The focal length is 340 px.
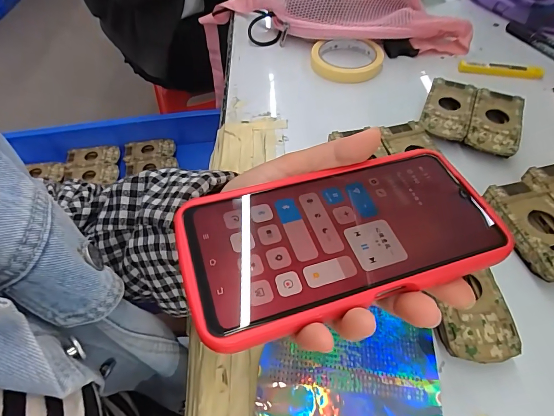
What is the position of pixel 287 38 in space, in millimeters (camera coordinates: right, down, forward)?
(15, -252, 513)

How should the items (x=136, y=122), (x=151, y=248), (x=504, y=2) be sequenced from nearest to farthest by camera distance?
(x=151, y=248) → (x=504, y=2) → (x=136, y=122)

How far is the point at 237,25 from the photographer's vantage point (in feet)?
1.838

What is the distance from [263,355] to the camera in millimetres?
248

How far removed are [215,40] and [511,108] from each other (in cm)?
53.1

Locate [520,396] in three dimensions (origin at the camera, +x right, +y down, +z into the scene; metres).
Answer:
(0.167, 0.129, 0.236)

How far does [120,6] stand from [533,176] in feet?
2.585

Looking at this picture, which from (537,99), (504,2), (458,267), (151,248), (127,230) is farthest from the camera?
(504,2)

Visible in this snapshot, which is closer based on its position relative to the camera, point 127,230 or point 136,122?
point 127,230

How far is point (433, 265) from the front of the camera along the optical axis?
0.170m

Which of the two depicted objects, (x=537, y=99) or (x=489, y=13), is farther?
(x=489, y=13)

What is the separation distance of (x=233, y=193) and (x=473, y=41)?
1.613 feet

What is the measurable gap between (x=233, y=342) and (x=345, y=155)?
121 mm

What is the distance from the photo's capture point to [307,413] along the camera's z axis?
231 mm

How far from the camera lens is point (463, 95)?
0.402 m

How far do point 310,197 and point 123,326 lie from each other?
13.9 centimetres

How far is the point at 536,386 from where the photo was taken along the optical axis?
0.786 ft

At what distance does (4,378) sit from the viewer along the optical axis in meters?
0.139

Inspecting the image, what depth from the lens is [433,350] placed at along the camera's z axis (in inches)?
9.99

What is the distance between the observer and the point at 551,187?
12.45 inches

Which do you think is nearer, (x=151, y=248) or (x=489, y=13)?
(x=151, y=248)

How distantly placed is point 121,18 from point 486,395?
2.929 feet

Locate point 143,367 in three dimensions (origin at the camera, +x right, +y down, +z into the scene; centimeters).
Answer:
(-11.1, 13.3, 28.6)
